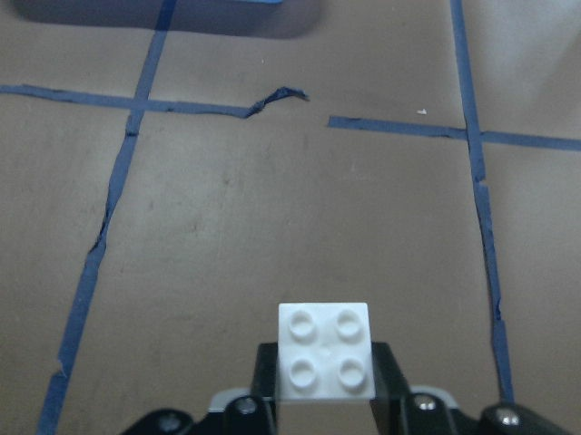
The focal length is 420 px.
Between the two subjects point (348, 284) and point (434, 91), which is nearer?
point (348, 284)

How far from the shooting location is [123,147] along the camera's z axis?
0.28 metres

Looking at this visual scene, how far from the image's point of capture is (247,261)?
10.01 inches

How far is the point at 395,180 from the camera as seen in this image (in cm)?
28.2

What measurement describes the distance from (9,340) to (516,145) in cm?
34.2

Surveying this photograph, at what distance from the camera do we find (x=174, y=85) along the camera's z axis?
309 millimetres

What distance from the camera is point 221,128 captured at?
294 mm

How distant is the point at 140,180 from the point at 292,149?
10.3cm

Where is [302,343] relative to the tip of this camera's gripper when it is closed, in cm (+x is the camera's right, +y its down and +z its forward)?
(-0.8, -1.4, -1.4)

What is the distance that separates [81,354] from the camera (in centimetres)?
22.8

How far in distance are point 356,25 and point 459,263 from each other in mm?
209

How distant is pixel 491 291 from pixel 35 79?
34.3 centimetres

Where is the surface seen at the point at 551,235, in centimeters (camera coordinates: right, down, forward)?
(16.6, 1.1, 27.0)

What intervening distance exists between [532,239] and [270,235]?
6.53 inches

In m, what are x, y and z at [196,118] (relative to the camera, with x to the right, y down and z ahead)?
(-0.067, -0.070, 0.297)

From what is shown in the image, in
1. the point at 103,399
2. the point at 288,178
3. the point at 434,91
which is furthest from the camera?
the point at 434,91

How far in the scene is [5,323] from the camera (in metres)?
0.23

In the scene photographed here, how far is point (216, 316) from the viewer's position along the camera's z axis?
0.786 ft

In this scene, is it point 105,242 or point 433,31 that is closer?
point 105,242

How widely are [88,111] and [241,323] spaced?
18.6cm

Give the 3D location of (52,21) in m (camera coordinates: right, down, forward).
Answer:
(-0.190, -0.156, 0.332)

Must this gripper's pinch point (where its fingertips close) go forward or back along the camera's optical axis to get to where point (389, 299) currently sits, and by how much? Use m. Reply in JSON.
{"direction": "forward", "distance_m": 0.088}

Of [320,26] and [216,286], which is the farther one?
[320,26]

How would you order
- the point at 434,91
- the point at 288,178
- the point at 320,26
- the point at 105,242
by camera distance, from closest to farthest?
1. the point at 105,242
2. the point at 288,178
3. the point at 434,91
4. the point at 320,26

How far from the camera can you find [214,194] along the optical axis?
0.27 meters

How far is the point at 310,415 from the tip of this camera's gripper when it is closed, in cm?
7.5

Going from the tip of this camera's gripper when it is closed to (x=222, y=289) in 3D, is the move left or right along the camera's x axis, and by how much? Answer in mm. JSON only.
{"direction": "left", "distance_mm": 52}
